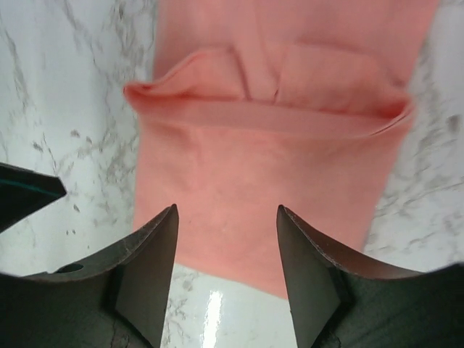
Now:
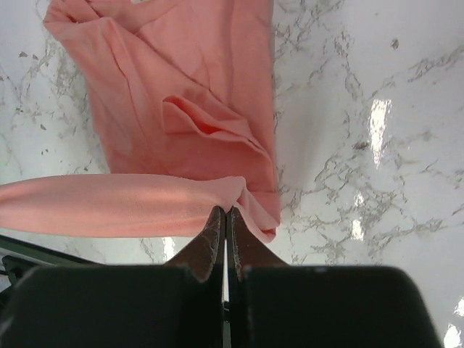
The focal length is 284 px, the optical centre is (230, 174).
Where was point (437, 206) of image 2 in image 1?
out of view
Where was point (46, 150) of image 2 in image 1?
[73, 231]
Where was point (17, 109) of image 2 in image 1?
hidden
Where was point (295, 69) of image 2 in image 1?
[394, 232]
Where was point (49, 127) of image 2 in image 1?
[84, 210]
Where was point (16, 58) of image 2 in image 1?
[65, 135]
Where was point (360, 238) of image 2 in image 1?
out of view
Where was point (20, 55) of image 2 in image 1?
[72, 133]
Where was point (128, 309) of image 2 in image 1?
on the gripper
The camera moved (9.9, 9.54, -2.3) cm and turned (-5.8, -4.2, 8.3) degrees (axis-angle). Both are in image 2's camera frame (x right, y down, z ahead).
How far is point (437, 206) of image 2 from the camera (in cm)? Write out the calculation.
In image 1: out of view, so can't triangulate
Estimated depth ≈ 24.5 cm
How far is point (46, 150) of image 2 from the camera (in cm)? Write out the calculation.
In image 1: (73, 231)
Lens distortion: small
Without the rotation = (73, 231) rotated by (5.8, 4.2, -8.3) degrees = (109, 220)
Shift in y = 220 - 150 = 70 px
Pixels from centre = 220 - 174 = 46 px
Depth = (focal length · move down - pixels from centre · move ahead) / shift = (284 · 9.54 - 46 · (-2.3)) / 70 = (2709.36 - (-105.8)) / 70 = 2815.16 / 70 = 40.2 cm
